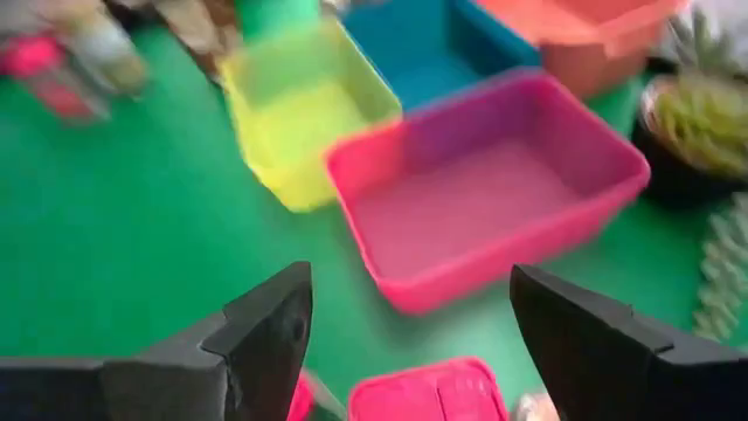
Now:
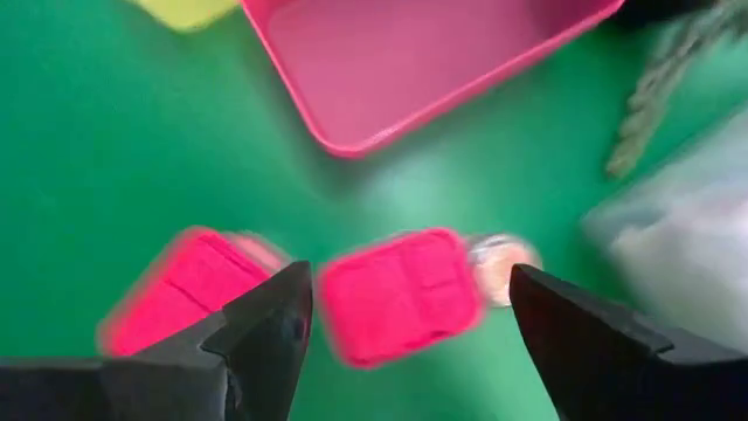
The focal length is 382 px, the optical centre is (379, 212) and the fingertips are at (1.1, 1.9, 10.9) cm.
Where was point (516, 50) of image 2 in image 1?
[557, 209]
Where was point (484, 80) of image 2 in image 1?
[530, 232]
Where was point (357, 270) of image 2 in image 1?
[386, 385]
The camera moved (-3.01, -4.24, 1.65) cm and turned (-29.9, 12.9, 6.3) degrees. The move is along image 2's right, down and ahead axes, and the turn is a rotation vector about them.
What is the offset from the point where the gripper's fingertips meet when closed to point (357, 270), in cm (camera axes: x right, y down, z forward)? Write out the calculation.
Match in image 1: (386, 385)
Lens distortion: small
Corrected for the turn = (386, 385) rotated by (29.9, -12.9, -6.3) degrees = (307, 179)
Parallax in y = 179 - 270 = -91 px
Pixels from centre = 179 - 212 = -33 px
Depth = (focal length × move down - pixels from centre × move ahead) / parallax = (382 × (-4.24) - (-33) × 1.65) / (-91) = (-1619.68 - (-54.45)) / (-91) = -1565.23 / (-91) = 17.2 cm
Right of the camera = (x - centre x) × depth / focal length = (357 - 379) × 17.2 / 382 = -1.0 cm
Down from the camera = (y - centre y) × depth / focal length = (270 - 212) × 17.2 / 382 = 2.6 cm
Offset = (right, down, depth) - fingertips = (-1.0, 2.6, 17.2) - (1.1, 1.9, 10.9) = (-2.1, 0.7, 6.3) cm
Would the fingertips close on that exact spot? no
